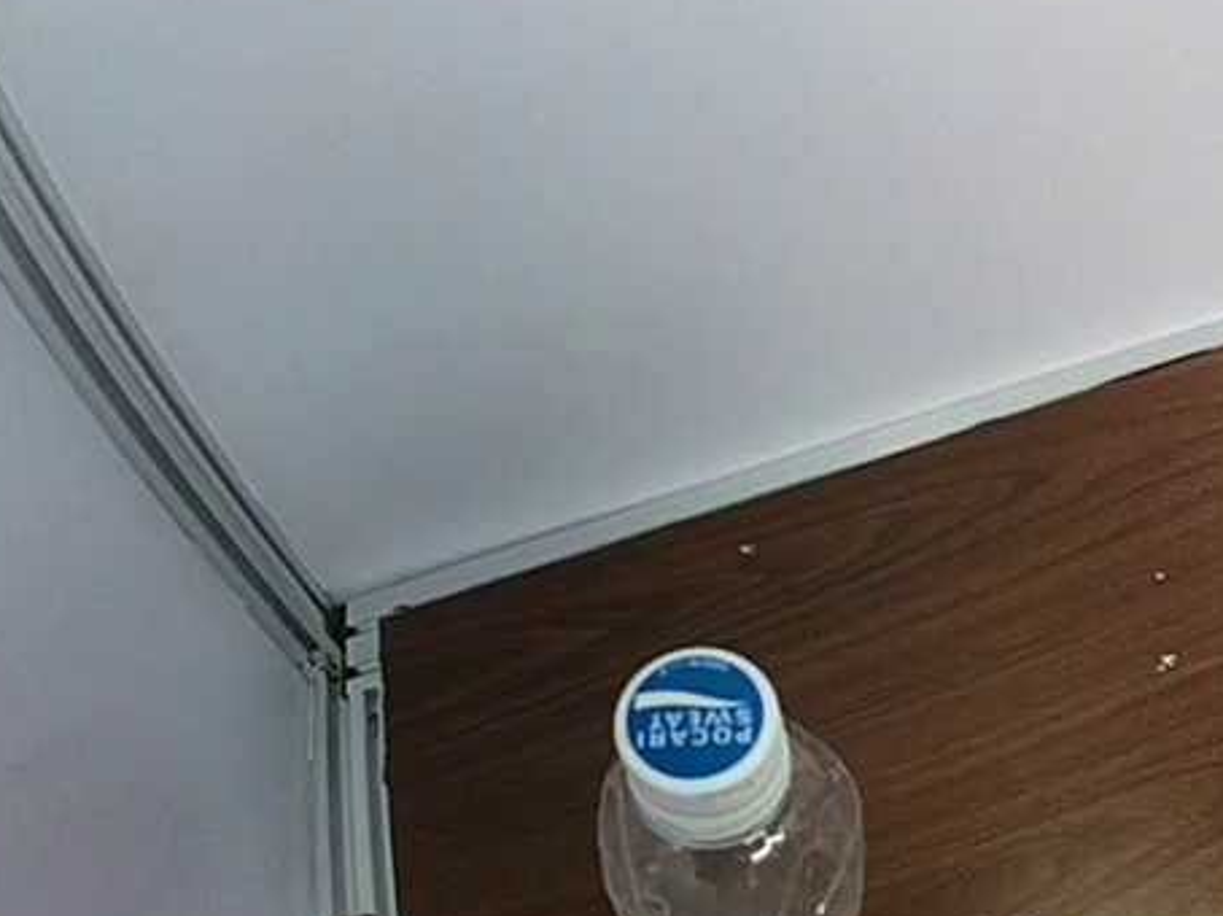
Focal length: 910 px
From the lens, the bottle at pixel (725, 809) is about 15.4 cm away.
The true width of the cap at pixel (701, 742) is 2.8 cm.
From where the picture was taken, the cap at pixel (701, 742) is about 15.3 cm away.
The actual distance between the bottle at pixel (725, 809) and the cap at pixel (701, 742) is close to 1.4 cm.
